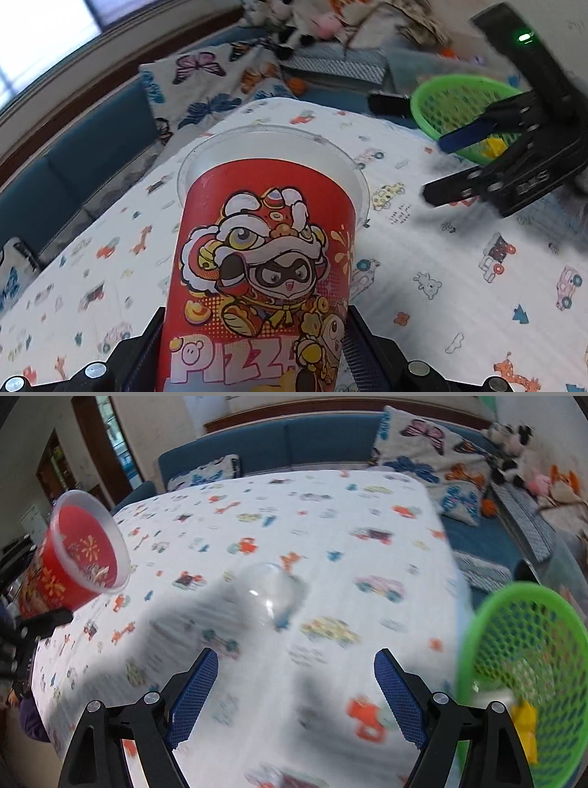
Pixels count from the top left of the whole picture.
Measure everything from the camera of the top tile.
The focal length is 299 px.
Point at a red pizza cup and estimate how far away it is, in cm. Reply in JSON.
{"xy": [260, 322], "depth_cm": 8.0}
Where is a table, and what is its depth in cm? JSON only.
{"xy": [472, 293], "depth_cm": 20.2}
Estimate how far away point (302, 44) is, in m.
1.097
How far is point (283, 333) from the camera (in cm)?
7.9
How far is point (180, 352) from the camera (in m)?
0.081
